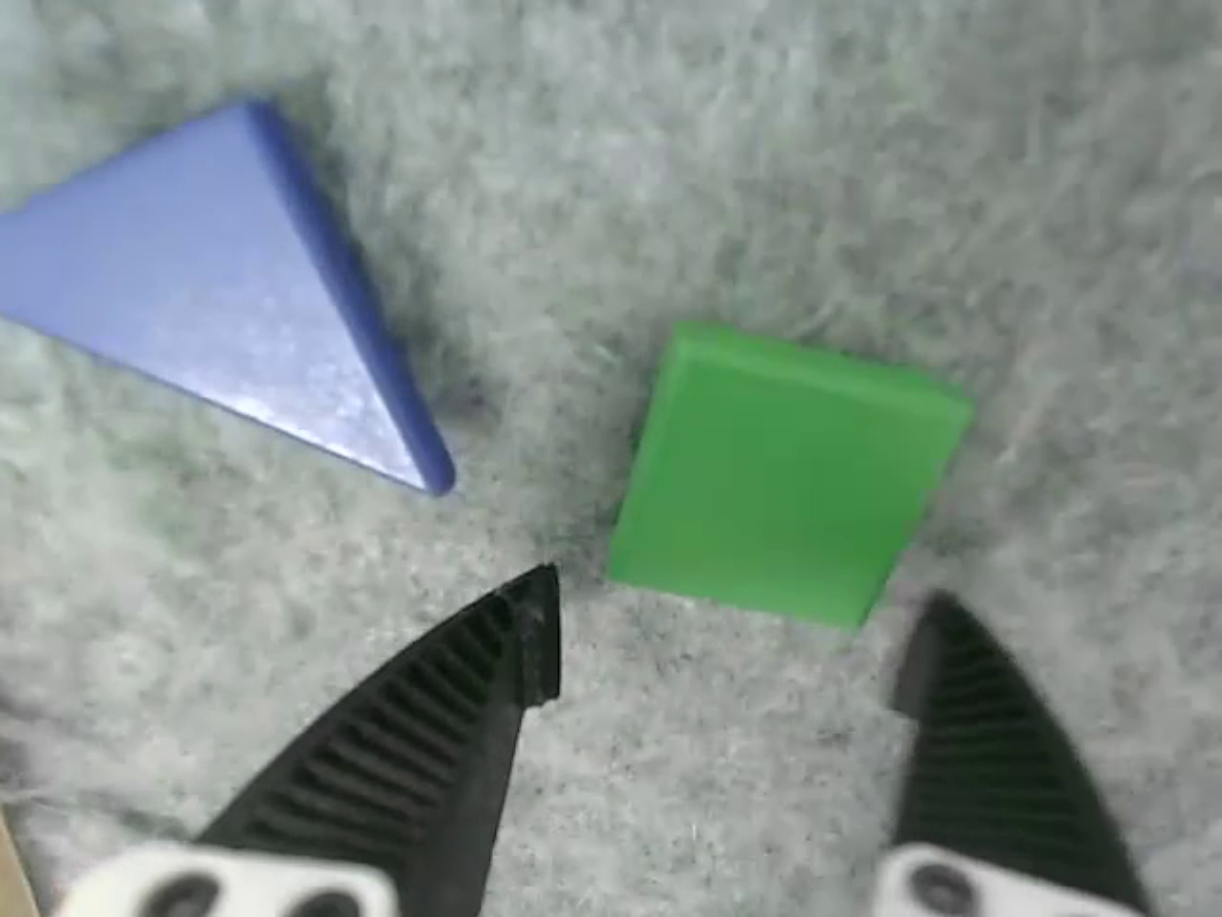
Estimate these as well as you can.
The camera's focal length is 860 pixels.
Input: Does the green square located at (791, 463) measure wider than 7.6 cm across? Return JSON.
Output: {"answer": false}
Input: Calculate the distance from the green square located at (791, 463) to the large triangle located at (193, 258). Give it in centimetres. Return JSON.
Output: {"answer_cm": 7.0}
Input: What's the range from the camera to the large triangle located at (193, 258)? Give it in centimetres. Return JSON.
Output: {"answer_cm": 9.3}
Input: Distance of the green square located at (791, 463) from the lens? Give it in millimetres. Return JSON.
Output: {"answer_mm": 101}
